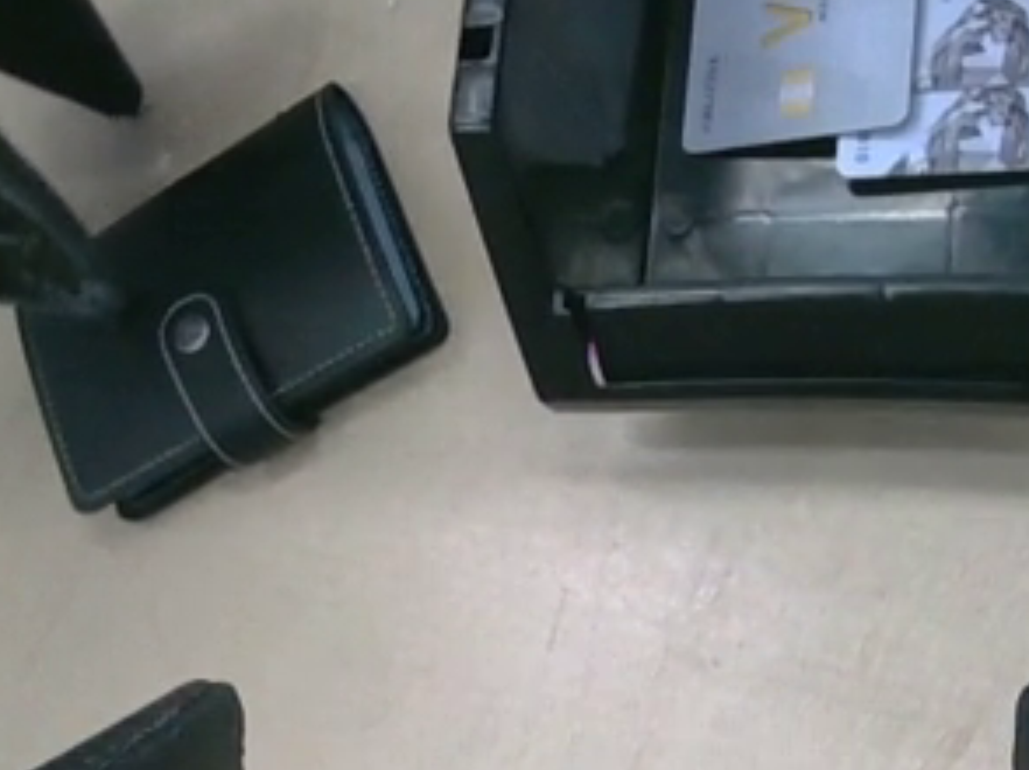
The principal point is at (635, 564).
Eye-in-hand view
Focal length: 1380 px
Where in 3D space is the silvery card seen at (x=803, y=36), relative to the camera? Use the camera axes x right, y up, z backward and give the answer in millimeters.
Answer:
[37, 117, -305]
